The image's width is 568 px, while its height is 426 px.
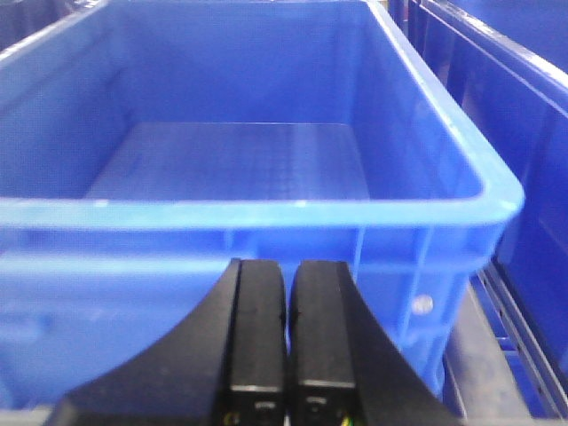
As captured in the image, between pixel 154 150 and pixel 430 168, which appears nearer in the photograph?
pixel 430 168

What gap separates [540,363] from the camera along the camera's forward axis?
0.30 metres

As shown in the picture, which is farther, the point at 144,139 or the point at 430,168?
the point at 144,139

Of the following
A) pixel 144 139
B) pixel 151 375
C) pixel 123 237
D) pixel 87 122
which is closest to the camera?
pixel 151 375

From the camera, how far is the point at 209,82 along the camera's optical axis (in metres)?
0.55

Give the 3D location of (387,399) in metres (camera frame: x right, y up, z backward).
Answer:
(0.018, -0.033, -0.071)

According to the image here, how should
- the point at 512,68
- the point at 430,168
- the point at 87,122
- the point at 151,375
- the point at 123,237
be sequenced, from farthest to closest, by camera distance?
the point at 87,122 > the point at 512,68 > the point at 430,168 > the point at 123,237 > the point at 151,375

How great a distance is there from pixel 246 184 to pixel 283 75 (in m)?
0.16

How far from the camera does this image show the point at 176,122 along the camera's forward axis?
23.02 inches

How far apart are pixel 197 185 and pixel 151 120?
16.3 centimetres

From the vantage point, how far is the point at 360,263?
0.18 metres

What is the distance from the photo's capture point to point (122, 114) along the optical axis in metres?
0.53

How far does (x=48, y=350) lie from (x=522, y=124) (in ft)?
1.15

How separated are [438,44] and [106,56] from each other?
385 millimetres

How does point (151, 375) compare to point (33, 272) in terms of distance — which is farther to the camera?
point (33, 272)

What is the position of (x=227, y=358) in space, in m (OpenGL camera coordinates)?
(-0.008, -0.030, -0.080)

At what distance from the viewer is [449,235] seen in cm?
17.6

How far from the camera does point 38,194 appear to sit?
353 millimetres

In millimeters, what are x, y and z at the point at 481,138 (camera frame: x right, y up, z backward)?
(102, 27, -217)

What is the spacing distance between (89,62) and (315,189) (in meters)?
0.26

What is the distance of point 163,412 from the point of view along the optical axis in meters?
0.06

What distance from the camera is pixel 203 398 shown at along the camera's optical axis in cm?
6.6

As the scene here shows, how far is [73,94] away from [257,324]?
1.263ft
